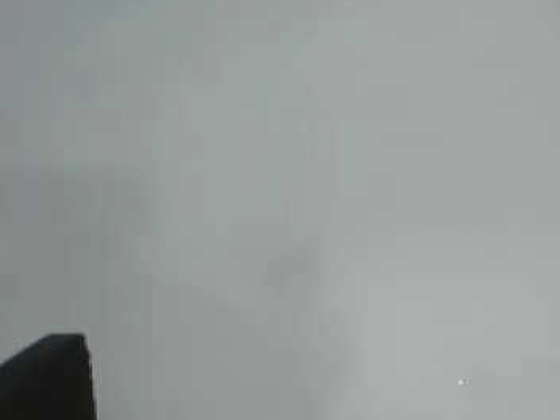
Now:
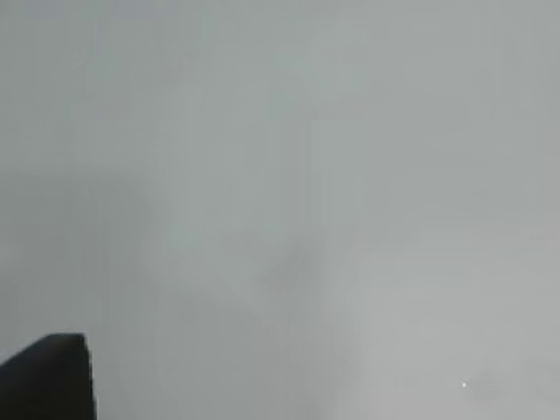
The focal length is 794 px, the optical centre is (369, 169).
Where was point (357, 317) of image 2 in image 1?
[354, 316]
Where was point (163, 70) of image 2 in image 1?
[160, 68]
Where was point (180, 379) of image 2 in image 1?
[177, 378]
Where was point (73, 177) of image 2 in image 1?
[70, 175]
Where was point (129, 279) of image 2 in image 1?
[126, 277]
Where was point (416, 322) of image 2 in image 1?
[413, 320]
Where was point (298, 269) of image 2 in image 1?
[295, 268]
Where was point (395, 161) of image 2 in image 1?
[393, 159]
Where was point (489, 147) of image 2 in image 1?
[487, 145]
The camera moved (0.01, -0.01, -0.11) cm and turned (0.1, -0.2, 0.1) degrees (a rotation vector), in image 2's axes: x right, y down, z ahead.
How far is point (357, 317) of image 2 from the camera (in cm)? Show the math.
In image 1: (354, 316)
Lens distortion: small
Corrected for the turn = (354, 316) rotated by (-0.1, 0.2, -0.1) degrees = (357, 317)
Disparity in x = 357 - 357 = 0 px, too small to triangulate
Depth by eye ≈ 41.5 cm
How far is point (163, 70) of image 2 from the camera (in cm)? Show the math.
In image 1: (160, 68)
Lens distortion: small
Corrected for the turn = (160, 68) rotated by (-0.1, 0.2, -0.1) degrees = (163, 70)
Disparity in x = 163 - 163 = 0 px, too small to triangulate
Depth by eye ≈ 51.6 cm
